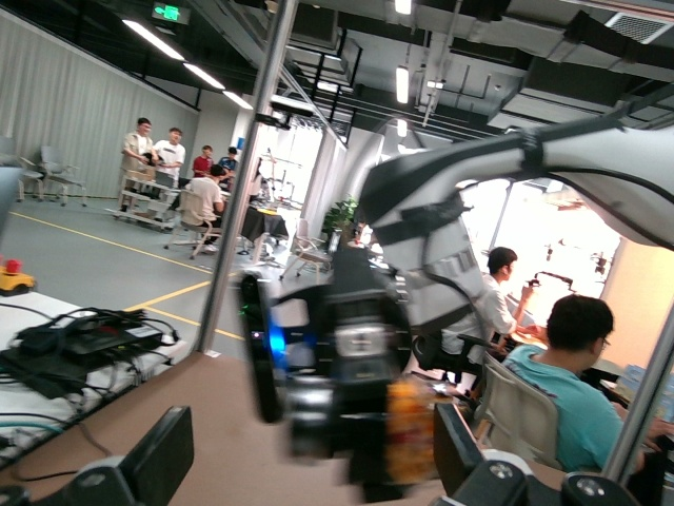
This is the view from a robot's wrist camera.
> How far from the camera would you say the switch @ 411,427 is? A rough figure will do.
22 centimeters.
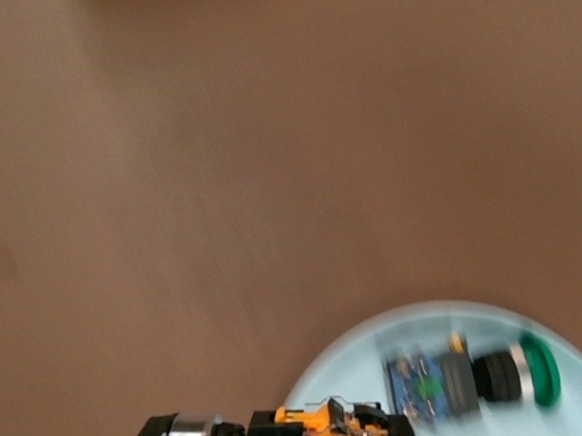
> How far from the camera would you say the spot at 396,22 is? A rough figure will do.
32 centimeters.
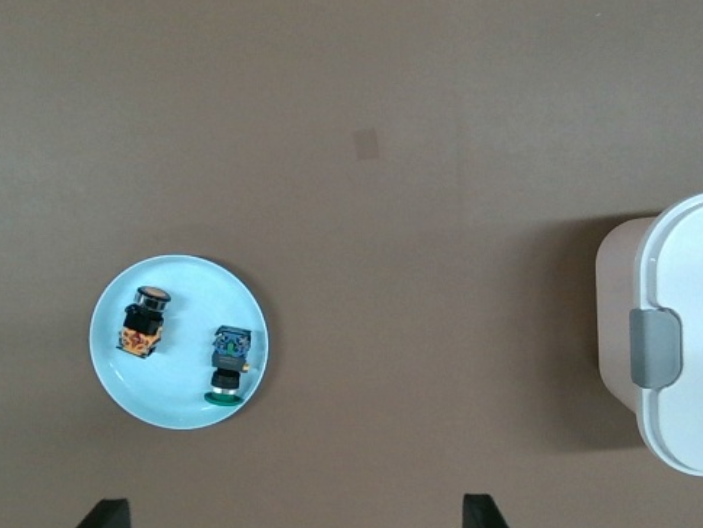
> How far from the camera would you say the small light-blue plate @ 180,402 is? A rough figure will do.
59 centimeters.
